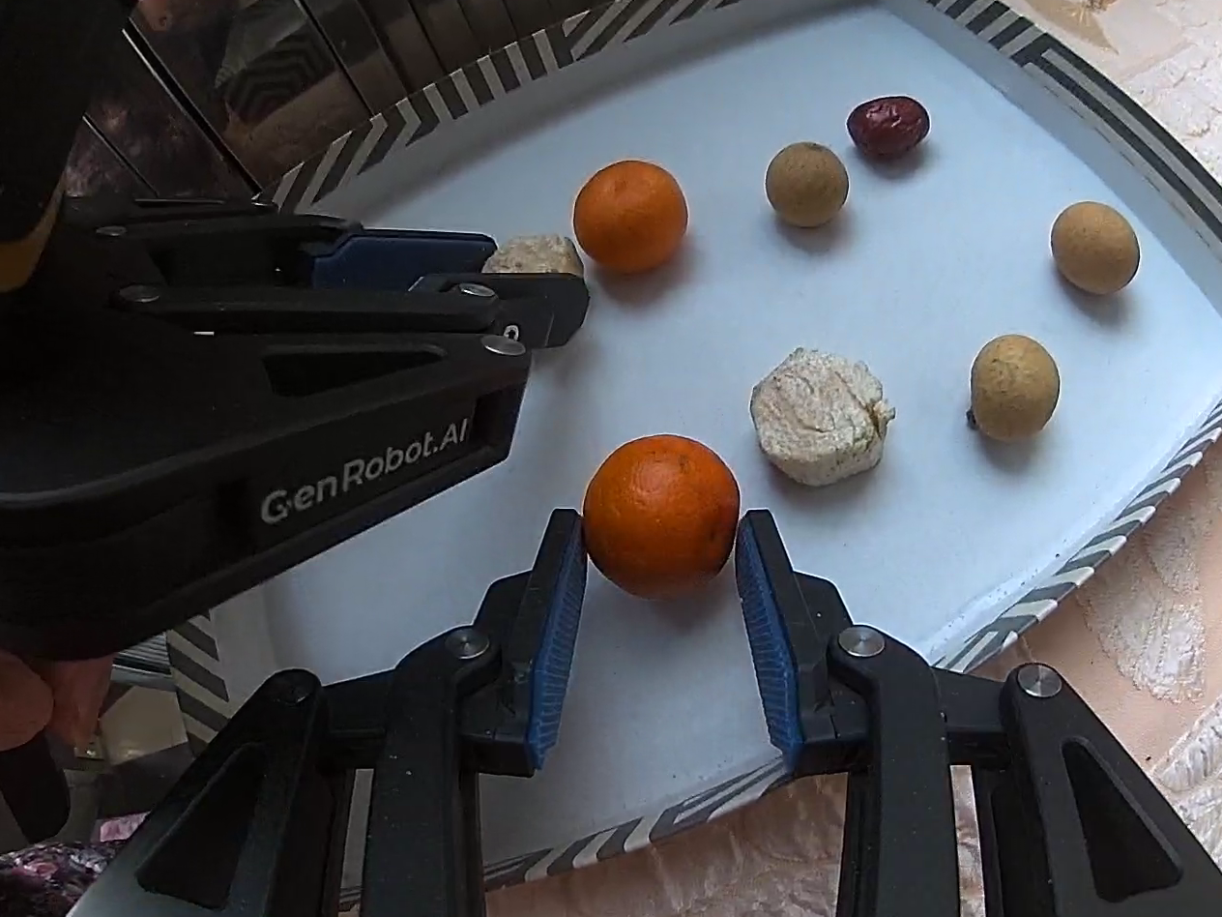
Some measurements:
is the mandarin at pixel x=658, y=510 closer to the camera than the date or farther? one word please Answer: closer
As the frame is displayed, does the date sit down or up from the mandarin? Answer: up
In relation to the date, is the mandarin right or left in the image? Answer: left
